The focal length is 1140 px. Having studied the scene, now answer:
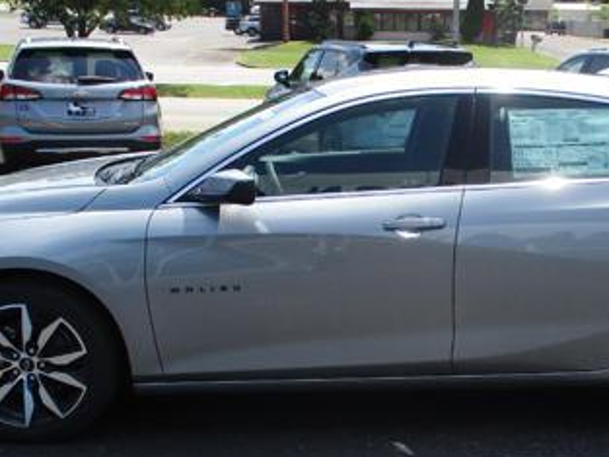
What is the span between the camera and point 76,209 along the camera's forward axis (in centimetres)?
502

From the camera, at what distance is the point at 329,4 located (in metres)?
76.4

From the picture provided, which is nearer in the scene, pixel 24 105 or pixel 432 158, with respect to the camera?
pixel 432 158

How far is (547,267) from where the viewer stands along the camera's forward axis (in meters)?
4.86

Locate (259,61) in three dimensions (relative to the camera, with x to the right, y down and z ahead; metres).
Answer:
(-1.85, -7.05, 49.22)

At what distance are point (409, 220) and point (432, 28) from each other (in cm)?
7164

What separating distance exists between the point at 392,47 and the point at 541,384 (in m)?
9.12

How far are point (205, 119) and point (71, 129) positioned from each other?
832cm

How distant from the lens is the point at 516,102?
5.10 metres

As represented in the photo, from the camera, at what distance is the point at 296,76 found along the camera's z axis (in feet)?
53.9

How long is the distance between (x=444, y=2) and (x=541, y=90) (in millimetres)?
71282

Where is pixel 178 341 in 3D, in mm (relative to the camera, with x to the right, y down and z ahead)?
(-536, 482, 4900)

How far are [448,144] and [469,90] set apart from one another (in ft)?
0.90

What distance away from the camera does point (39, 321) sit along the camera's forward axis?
494cm

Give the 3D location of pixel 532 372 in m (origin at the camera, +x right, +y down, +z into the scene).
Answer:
(1.01, 0.64, 4.98)

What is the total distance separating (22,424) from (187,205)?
120 cm

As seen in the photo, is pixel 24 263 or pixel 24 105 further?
pixel 24 105

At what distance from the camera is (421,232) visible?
4842 mm

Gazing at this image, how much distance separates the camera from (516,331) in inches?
193

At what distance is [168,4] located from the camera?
27910 millimetres
